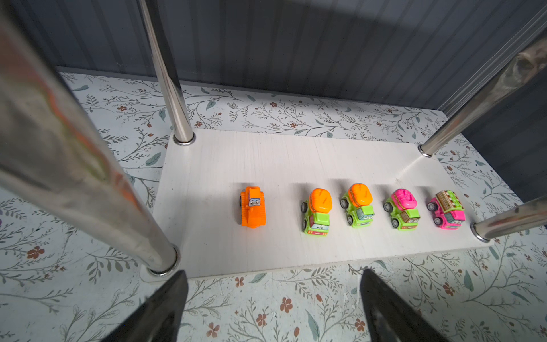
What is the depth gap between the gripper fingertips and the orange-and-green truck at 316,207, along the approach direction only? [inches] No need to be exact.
Approx. 5in.
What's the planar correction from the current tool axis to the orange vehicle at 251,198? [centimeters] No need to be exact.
You'd move 2cm left and 4cm down.
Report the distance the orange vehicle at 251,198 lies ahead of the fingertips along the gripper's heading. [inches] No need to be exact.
5in forward.
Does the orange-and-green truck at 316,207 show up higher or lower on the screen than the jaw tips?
The orange-and-green truck at 316,207 is higher in the picture.
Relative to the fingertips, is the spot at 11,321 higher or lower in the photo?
The spot at 11,321 is lower in the photo.
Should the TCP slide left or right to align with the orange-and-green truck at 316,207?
For the orange-and-green truck at 316,207, it's right.
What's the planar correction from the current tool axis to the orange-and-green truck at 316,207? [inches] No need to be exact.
The gripper should go 2in right and 2in down.
